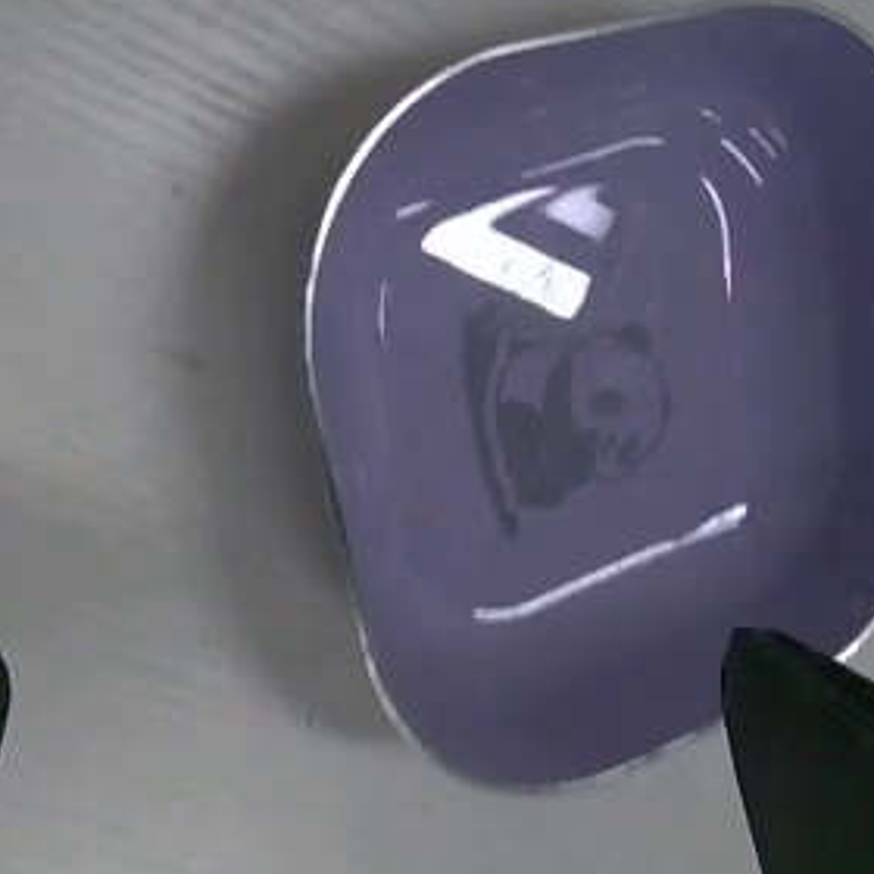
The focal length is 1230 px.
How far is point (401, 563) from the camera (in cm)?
25.1
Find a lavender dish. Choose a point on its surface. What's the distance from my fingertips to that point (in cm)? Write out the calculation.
Where the fingertips would meet: at (357, 653), depth ≈ 14.9 cm
Lavender dish: at (628, 344), depth ≈ 26.4 cm
Ahead = object depth - fingertip depth = 26.4 - 14.9 = 11.5 cm
Right of the fingertips ≈ 5.4 cm
Down from the fingertips ≈ -5.4 cm
Straight-line distance = sqrt(ahead^2 + right^2 + down^2) = sqrt(11.5^2 + 5.4^2 + (-5.4)^2) = 13.8 cm
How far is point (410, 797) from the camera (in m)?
0.272
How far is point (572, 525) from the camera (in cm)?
27.1
